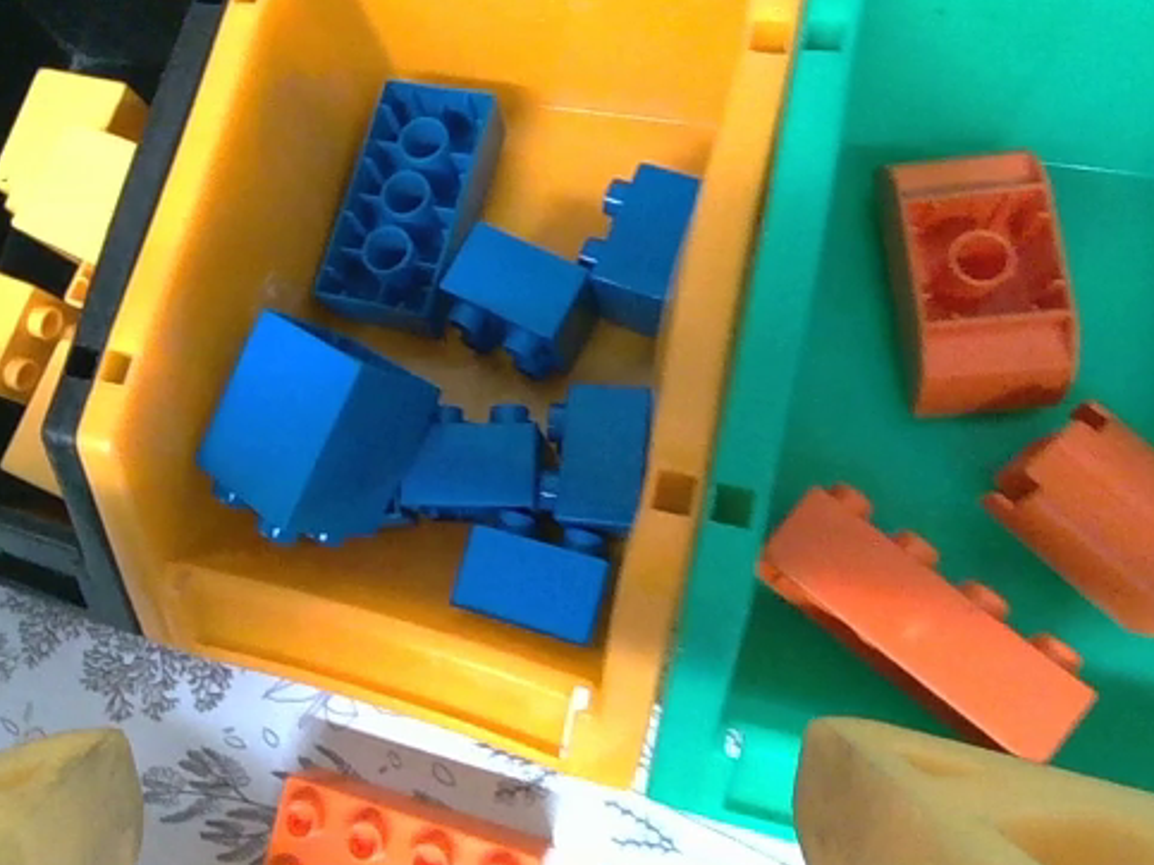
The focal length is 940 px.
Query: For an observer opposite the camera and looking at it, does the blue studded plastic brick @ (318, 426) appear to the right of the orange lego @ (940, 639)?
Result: yes
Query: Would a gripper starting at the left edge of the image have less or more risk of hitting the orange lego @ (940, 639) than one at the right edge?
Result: less
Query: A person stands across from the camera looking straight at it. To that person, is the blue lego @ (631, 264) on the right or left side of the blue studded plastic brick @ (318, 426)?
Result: left
